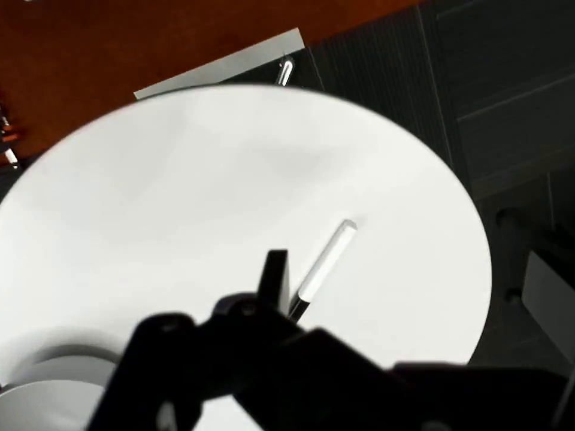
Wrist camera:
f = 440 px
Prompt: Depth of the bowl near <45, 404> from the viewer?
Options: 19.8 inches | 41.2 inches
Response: 19.8 inches

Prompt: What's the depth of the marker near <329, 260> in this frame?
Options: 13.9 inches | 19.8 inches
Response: 19.8 inches

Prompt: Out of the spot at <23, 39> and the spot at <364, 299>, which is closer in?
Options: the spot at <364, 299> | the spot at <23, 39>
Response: the spot at <364, 299>

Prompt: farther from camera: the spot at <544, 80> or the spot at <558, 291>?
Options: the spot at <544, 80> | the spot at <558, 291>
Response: the spot at <544, 80>

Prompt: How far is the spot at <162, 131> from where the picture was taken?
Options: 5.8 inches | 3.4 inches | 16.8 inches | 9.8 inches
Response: 16.8 inches

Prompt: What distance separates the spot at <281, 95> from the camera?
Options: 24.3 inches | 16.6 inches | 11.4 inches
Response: 16.6 inches

